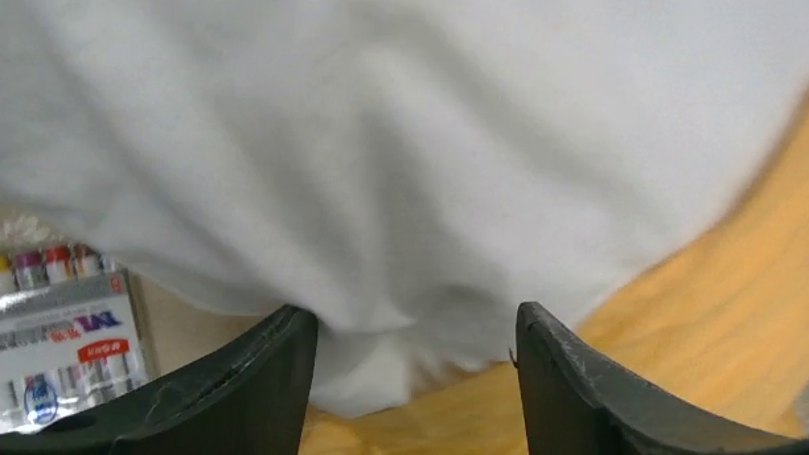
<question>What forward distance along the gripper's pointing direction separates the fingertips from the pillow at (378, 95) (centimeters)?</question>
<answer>2.6 cm</answer>
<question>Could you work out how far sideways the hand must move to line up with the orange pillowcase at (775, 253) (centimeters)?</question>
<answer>13.0 cm right</answer>
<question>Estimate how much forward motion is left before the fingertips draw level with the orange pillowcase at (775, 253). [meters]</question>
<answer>0.050 m</answer>
